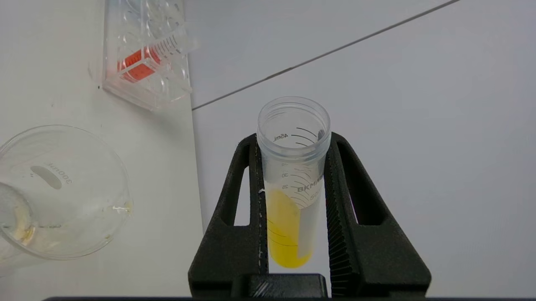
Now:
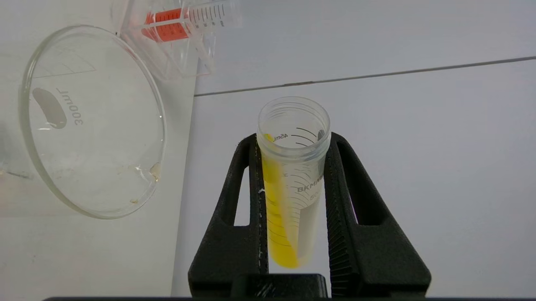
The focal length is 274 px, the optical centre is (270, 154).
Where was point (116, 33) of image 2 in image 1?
[99, 88]
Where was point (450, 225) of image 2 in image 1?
[447, 178]
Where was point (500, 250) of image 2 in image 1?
[503, 193]
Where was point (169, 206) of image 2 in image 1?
[189, 214]
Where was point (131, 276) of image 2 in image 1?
[165, 279]
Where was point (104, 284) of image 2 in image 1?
[142, 289]
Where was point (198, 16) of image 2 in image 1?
[157, 51]
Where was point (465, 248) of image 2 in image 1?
[465, 198]
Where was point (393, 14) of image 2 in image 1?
out of view
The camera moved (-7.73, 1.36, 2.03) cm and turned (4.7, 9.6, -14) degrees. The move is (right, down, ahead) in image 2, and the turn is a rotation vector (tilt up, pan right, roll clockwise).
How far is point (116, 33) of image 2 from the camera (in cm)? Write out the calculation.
In image 1: (99, 88)
Lens distortion: small
Without the rotation = (99, 88) rotated by (-4.7, -9.6, 14) degrees = (55, 56)
Disparity in x = 55 - 116 = -61 px
Pixels from centre = 55 - 270 = -215 px
Depth = (focal length × move right - pixels from centre × move ahead) / disparity = (274 × (-7.73) - (-215) × 2.03) / (-61) = (-2118.02 - (-436.45)) / (-61) = -1681.57 / (-61) = 27.6 cm
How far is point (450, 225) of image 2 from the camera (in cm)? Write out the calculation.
In image 1: (447, 178)
Lens distortion: small
Without the rotation = (447, 178) rotated by (-4.7, -9.6, 14) degrees = (378, 232)
Disparity in x = 378 - 450 = -72 px
Pixels from centre = 378 - 270 = 108 px
Depth = (focal length × move right - pixels from centre × move ahead) / disparity = (274 × (-7.73) - 108 × 2.03) / (-72) = (-2118.02 - 219.24) / (-72) = -2337.26 / (-72) = 32.5 cm
